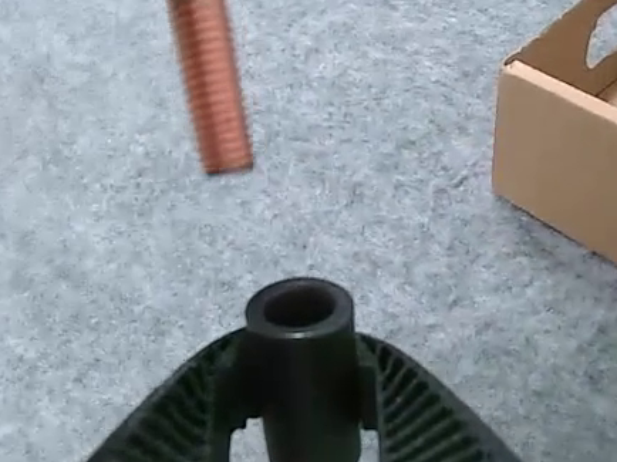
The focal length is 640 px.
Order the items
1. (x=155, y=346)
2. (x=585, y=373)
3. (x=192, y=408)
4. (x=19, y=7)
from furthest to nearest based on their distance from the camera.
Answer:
(x=19, y=7)
(x=155, y=346)
(x=585, y=373)
(x=192, y=408)

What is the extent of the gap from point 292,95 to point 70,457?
0.203 metres

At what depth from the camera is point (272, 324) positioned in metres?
0.118

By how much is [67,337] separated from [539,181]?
199 mm

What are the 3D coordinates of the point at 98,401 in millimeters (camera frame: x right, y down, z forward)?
(-79, 65, 247)

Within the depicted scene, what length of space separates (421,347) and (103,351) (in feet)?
0.414

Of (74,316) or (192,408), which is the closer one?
(192,408)

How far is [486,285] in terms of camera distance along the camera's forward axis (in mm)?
249

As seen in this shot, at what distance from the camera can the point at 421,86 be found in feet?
1.097

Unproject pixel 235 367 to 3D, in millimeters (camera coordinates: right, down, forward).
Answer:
(-14, 25, 119)

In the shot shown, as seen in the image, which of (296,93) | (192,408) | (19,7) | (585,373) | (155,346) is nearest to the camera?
(192,408)

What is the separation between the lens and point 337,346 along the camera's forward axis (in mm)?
116

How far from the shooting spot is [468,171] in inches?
11.38

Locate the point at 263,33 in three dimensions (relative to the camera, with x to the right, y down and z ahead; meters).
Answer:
(-0.026, -0.116, 0.388)

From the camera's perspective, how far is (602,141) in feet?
0.687

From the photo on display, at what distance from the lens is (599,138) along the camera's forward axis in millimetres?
210

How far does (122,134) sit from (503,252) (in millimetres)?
205

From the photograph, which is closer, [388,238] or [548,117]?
[548,117]

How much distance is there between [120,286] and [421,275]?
0.128 m

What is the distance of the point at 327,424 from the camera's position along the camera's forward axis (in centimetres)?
12.2

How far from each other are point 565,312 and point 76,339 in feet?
0.634

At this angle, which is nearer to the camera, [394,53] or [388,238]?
[388,238]

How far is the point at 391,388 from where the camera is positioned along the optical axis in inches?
4.45
